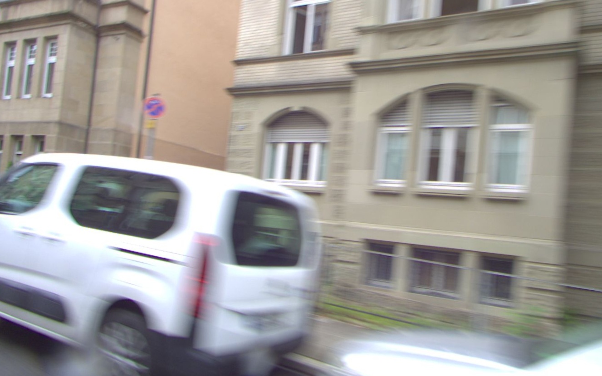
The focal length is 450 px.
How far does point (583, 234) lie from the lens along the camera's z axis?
7.91 meters

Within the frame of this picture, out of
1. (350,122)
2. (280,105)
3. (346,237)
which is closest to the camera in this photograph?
(346,237)

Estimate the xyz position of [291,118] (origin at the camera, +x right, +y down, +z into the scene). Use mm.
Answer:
(-234, -1774, 12058)

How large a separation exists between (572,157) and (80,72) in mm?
14740

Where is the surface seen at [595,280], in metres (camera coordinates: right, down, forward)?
(5.42, 1.64, 7.67)

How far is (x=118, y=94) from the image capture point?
1544 cm

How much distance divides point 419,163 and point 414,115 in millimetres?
944

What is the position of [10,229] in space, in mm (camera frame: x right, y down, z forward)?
(-2577, 366, 4285)

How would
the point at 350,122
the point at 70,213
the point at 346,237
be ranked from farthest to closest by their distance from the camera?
the point at 350,122 → the point at 346,237 → the point at 70,213

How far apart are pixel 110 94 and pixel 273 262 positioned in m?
13.7

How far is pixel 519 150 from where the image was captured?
26.5 ft

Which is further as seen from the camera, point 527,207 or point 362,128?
point 362,128

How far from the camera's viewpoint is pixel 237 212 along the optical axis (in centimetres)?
361

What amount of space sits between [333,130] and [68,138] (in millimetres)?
9227

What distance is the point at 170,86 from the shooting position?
1720 cm

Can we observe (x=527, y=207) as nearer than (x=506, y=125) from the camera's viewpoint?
Yes

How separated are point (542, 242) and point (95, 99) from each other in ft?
47.3

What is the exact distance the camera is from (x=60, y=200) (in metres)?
4.09

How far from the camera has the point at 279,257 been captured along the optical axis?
3772 mm

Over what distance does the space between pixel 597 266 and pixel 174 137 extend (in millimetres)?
14400

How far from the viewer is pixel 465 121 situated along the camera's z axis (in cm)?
853

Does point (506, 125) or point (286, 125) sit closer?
point (506, 125)

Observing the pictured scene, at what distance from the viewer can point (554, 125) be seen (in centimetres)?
743
